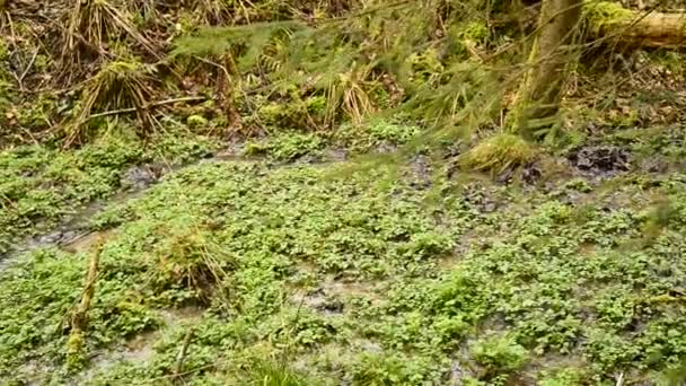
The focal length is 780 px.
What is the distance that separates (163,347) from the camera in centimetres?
383

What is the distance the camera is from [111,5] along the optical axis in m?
7.04

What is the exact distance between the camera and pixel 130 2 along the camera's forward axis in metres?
7.25

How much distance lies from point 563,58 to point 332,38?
962mm

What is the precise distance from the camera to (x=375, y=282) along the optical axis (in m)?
4.32

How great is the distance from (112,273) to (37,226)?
1.02 m

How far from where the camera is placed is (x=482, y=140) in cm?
533

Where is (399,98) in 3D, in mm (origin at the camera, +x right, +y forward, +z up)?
(485, 6598, 802)

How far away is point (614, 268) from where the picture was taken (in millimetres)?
4199

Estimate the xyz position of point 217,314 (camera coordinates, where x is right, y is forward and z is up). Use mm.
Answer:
(-657, 4047, -633)

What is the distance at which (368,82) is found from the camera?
6656 mm

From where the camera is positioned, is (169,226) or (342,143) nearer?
(169,226)

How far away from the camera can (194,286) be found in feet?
13.9

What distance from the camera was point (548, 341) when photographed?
3705 mm

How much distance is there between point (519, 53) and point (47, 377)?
10.1ft

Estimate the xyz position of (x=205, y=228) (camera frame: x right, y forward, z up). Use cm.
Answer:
(-85, 479, -22)

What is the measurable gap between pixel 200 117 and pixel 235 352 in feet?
10.4

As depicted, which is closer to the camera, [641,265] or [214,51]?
[214,51]

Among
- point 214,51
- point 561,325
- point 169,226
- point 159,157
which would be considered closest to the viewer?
point 214,51

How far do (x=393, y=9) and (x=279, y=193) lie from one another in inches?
94.8

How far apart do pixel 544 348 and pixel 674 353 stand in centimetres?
57

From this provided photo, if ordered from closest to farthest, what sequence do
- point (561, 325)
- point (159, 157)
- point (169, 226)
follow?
1. point (561, 325)
2. point (169, 226)
3. point (159, 157)

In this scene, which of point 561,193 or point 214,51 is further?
point 561,193
